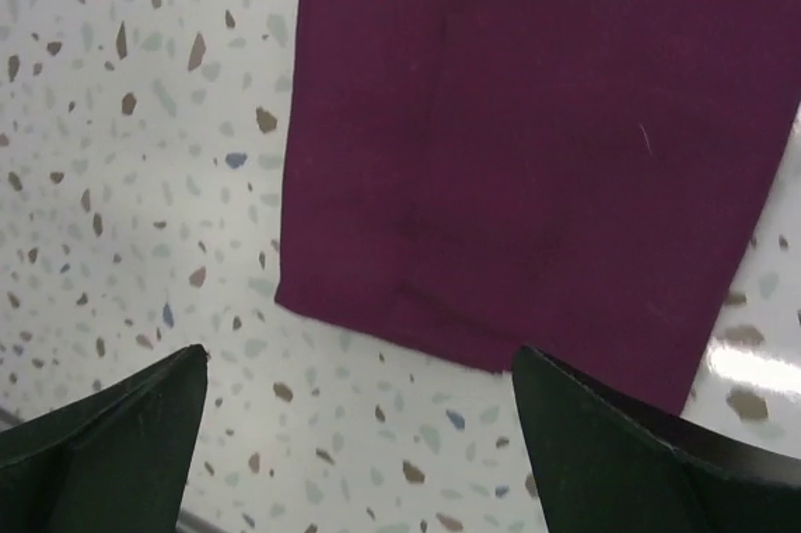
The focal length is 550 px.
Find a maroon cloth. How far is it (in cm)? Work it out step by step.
Pixel: (538, 140)
Endpoints: (289, 142), (770, 183)
Span in pixels = sqrt((770 - 289)**2 + (183 - 142)**2) = 483 px
Actual span ~ 25.2 cm
Distance from the camera = focal length * actual span / span in pixels = 550 * 25.2 / 483 = 28.7 cm
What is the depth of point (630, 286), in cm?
27.8
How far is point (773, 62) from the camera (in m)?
0.228
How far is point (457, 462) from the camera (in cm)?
37.4
